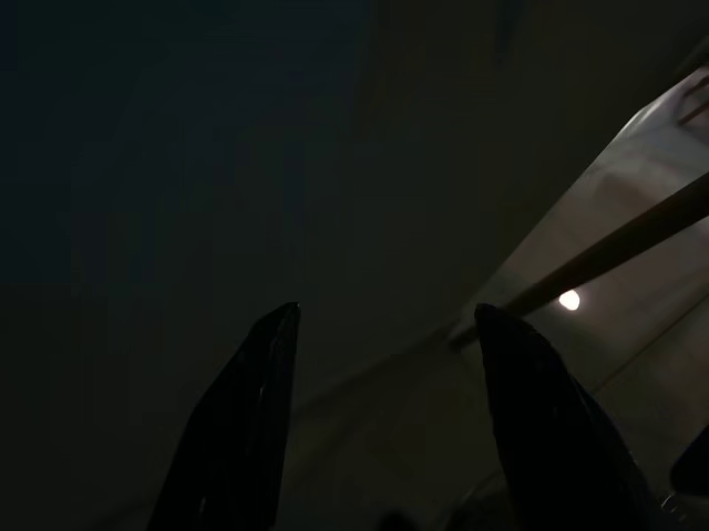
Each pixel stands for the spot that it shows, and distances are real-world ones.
A straight line from the spot at pixel (330, 438) to the spot at pixel (337, 420) would be three centimetres long.
Of the pair the spot at pixel (330, 438) and the spot at pixel (295, 329), the one farther out is the spot at pixel (330, 438).
The spot at pixel (359, 476) lies at roughly eighty-three centimetres from the camera.
Between the spot at pixel (295, 329) and the spot at pixel (386, 430), the distance is eighty-one centimetres.
The image puts the spot at pixel (318, 431) at a depth of eighty-five centimetres.
Measured from the camera, the spot at pixel (400, 418) is eighty-seven centimetres away.
